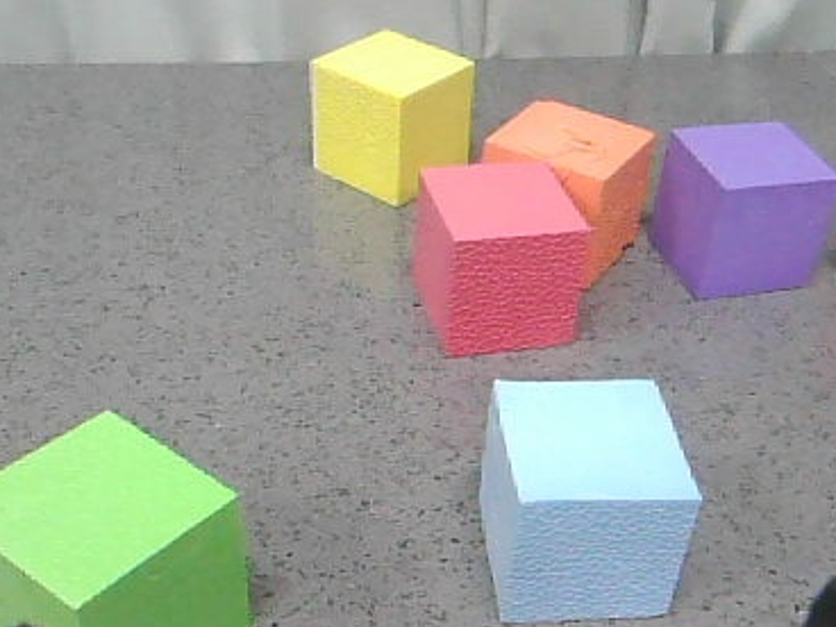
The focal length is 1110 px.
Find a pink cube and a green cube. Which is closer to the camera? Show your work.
Pink cube: pixel (500, 244), depth: about 45.7 cm
Green cube: pixel (103, 544), depth: about 31.5 cm
Depths: 31.5 < 45.7
Answer: green cube
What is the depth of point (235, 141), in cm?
62.2
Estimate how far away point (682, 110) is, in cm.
69.7
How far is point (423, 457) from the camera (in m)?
0.442
